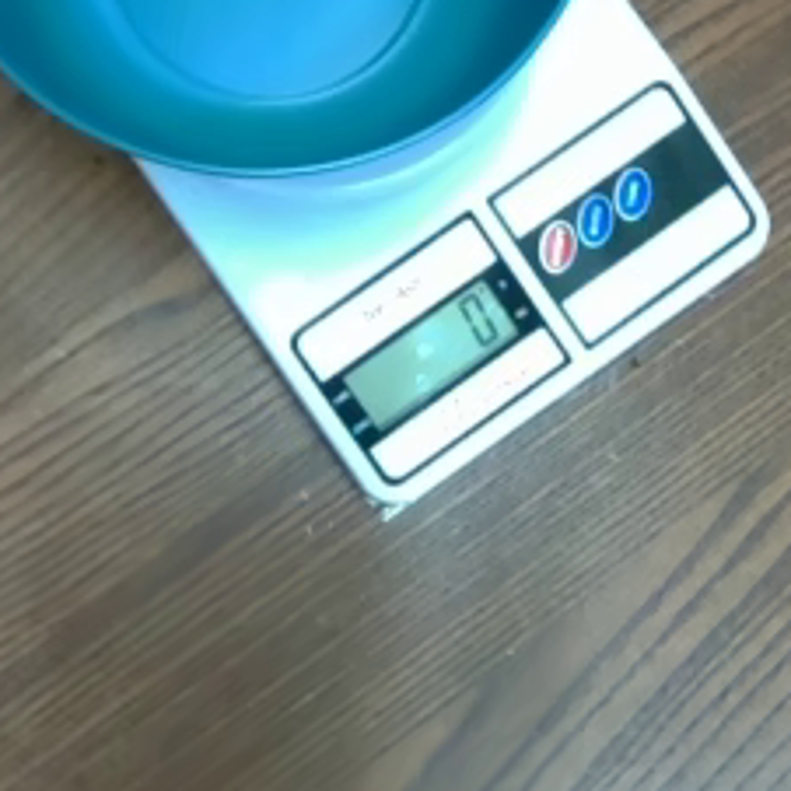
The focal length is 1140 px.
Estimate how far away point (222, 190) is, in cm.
33.9
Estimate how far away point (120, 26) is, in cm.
33.2
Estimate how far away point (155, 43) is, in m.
0.34
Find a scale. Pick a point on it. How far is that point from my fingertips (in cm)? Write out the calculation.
Where the fingertips would meet: at (353, 758), depth ≈ 9.5 cm
Scale: at (449, 278), depth ≈ 34.2 cm
Ahead = object depth - fingertip depth = 34.2 - 9.5 = 24.7 cm
Right of the fingertips ≈ 2.6 cm
Down from the fingertips ≈ -5.7 cm
Total distance = sqrt(ahead^2 + right^2 + down^2) = sqrt(24.7^2 + 2.6^2 + (-5.7)^2) = 25.5 cm
